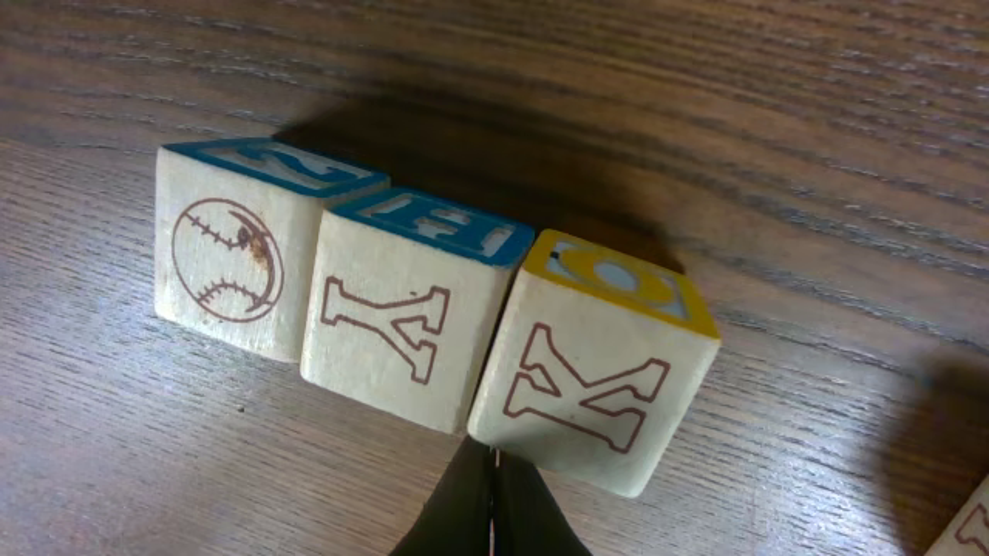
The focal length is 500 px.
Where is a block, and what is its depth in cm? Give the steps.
Position in the image: (606, 346)
Opposite edges: (498, 331), (691, 398)
Size in pixels = √((691 − 498)² + (398 − 331)²) = 204 px
True size ≈ 2.8 cm
Distance from the camera = focal length × true size ÷ size in pixels = 500 × 2.8 ÷ 204 = 6.9 cm
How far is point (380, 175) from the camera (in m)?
0.098
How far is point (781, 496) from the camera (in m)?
0.106
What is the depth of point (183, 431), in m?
0.137
